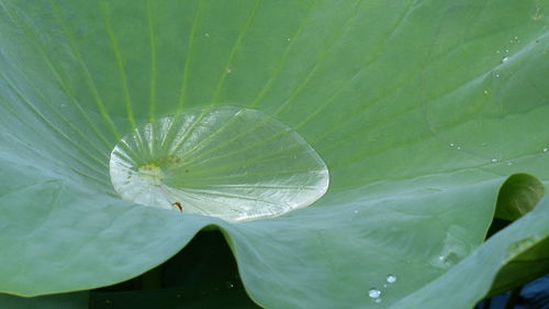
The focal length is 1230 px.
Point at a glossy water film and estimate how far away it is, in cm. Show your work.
Position in the image: (220, 164)
Opposite edges: (110, 162), (327, 170)
Apparent span = √((327 − 110)² + (170 − 162)²) = 217 px
Real span ≈ 9.5 cm
Depth = focal length × real span ÷ apparent span = 1230 × 9.5 ÷ 217 = 53.8 cm
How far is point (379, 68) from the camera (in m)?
0.554
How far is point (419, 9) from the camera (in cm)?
56.3
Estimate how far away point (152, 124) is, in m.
0.551
